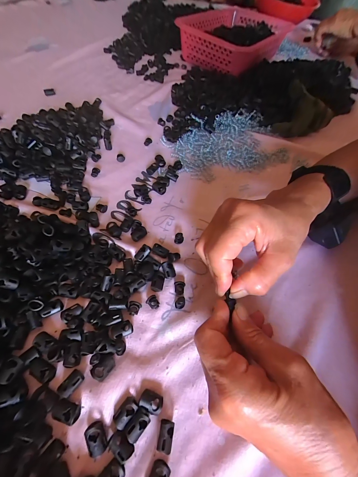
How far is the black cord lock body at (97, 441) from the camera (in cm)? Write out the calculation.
Opposite edges: (92, 422), (101, 455)
Real size ≈ 2.7 cm
Size in the image = √((101 − 92)² + (455 − 422)²) = 34 px
Focal length ≈ 220 px
Depth = focal length × real size ÷ size in the image = 220 × 2.7 ÷ 34 = 17.5 cm
